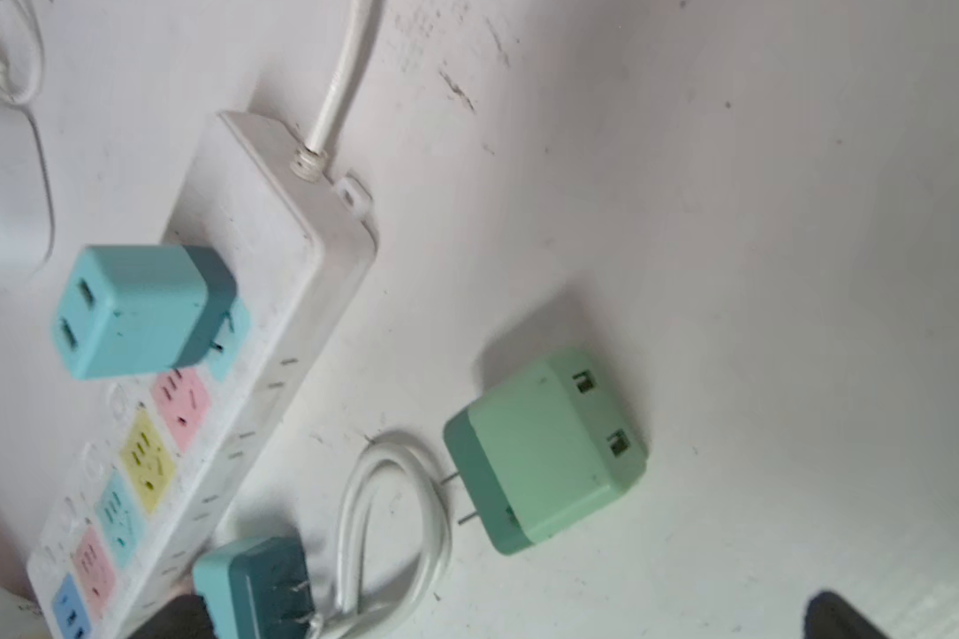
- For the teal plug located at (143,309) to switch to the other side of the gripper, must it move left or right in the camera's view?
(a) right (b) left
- a
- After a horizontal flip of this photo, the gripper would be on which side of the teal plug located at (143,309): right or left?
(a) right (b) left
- b
